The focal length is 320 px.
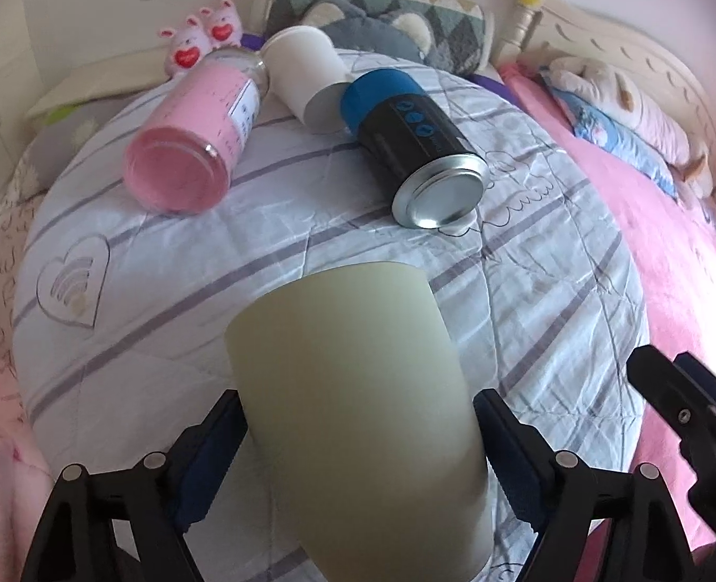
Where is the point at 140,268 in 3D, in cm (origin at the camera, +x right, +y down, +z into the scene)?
(-12.2, -1.4, 15.2)

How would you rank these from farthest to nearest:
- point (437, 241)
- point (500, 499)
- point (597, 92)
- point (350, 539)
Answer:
point (597, 92) → point (437, 241) → point (500, 499) → point (350, 539)

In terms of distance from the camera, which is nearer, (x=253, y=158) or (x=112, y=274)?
(x=112, y=274)

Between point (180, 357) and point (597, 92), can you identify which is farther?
point (597, 92)

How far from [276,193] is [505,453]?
18.4 cm

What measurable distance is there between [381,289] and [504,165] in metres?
0.24

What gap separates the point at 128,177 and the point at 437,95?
319 millimetres

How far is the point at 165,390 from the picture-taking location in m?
0.12

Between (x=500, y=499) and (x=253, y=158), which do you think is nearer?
(x=500, y=499)

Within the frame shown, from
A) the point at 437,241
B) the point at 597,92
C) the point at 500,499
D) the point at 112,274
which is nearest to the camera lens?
the point at 500,499

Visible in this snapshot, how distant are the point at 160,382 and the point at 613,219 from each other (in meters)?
0.42

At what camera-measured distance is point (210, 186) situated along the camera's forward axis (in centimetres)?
16.1

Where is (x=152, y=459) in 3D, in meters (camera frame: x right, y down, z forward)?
(-0.054, 0.044, 0.064)

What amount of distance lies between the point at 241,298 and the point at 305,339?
8.6 centimetres

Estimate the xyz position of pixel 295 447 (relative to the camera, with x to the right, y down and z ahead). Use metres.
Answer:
(-0.017, 0.042, 0.080)

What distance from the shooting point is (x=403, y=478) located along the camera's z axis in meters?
0.07

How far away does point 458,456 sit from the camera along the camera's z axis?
0.266 feet

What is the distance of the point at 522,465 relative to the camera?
69 mm

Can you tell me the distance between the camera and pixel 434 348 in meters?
0.09

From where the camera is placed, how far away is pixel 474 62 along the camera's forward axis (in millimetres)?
774

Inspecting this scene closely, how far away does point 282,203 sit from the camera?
191 mm

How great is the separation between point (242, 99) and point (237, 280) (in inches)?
4.62

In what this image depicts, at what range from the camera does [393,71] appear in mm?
196
